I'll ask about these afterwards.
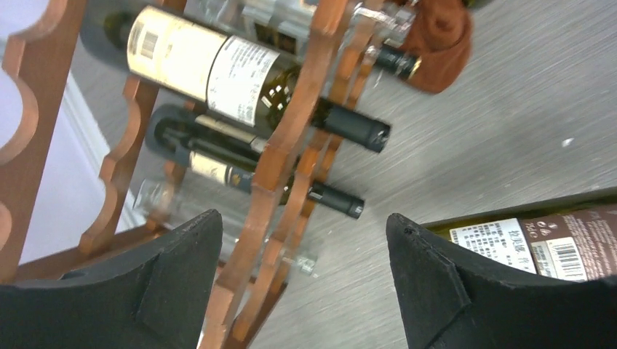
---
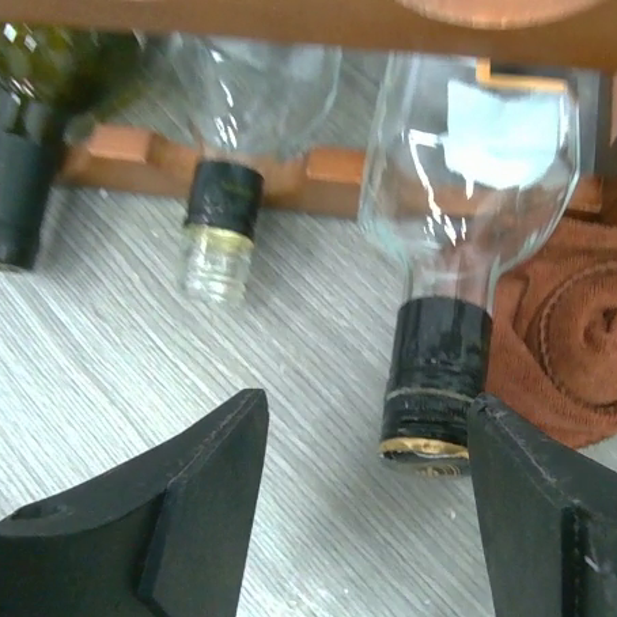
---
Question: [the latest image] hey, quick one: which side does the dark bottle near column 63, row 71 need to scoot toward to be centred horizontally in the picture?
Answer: right

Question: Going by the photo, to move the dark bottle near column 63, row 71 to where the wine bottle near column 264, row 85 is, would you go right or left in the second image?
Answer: right

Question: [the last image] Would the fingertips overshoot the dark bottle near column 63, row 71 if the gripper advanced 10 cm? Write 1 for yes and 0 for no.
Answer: 0

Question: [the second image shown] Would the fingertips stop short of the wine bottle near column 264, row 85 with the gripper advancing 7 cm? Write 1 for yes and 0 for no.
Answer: 1

